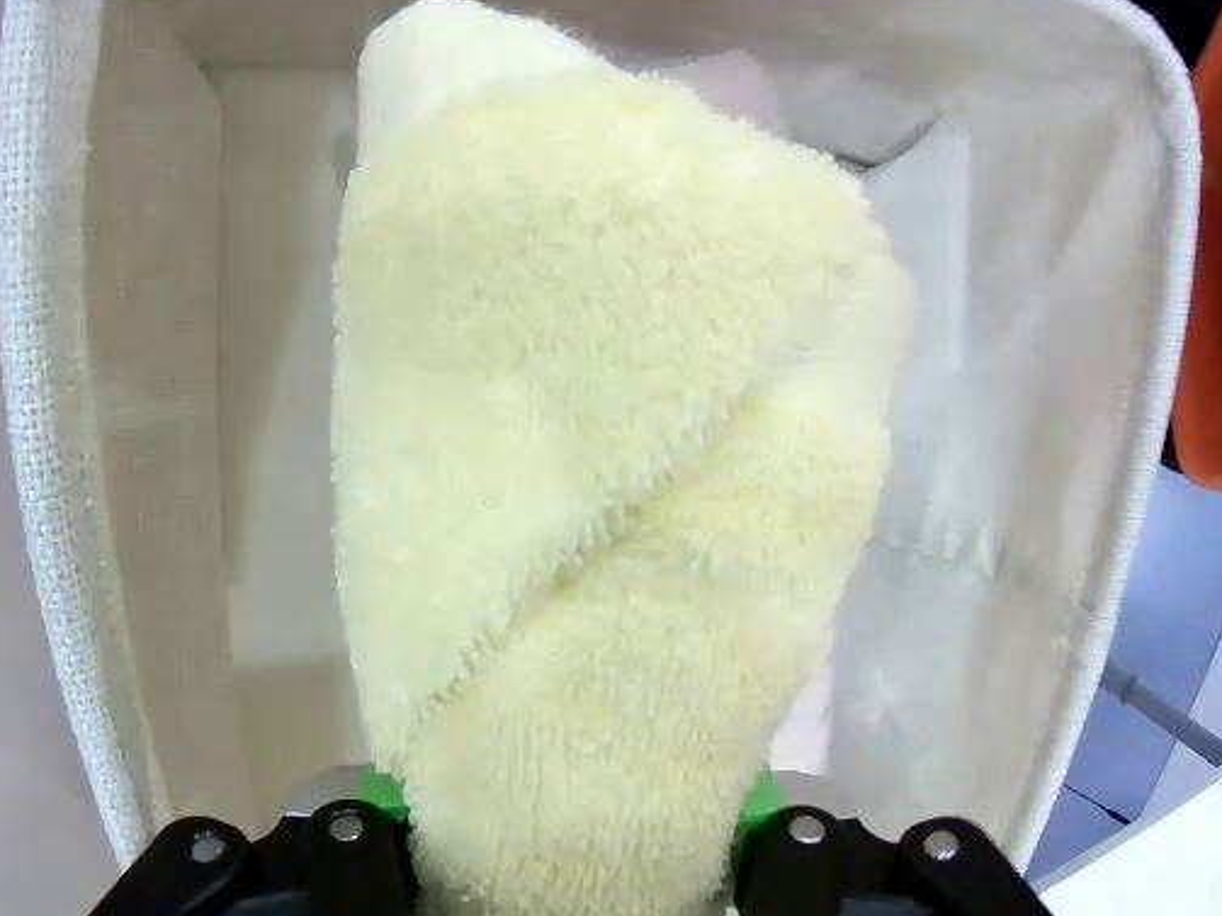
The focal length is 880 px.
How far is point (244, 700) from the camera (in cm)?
24.1
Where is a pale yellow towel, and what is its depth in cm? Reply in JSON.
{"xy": [623, 304], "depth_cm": 9.4}
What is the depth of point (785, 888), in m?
0.093
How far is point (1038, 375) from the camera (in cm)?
20.8
